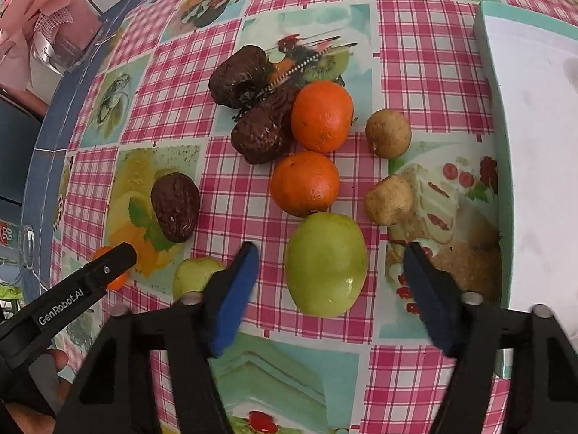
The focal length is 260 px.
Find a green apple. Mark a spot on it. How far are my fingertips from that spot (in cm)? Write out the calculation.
Where the fingertips would meet: pixel (331, 250), depth ≈ 12.9 cm
Green apple: pixel (326, 258), depth ≈ 10.5 cm
Ahead = object depth − fingertip depth = 10.5 − 12.9 = -2.4 cm
Right of the fingertips ≈ -0.2 cm
Down from the fingertips ≈ -0.4 cm
Distance = √(ahead² + right² + down²) = √((-2.4)² + (-0.2)² + (-0.4)²) = 2.4 cm
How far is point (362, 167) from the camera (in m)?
0.150
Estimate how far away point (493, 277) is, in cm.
11.8
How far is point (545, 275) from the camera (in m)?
0.108
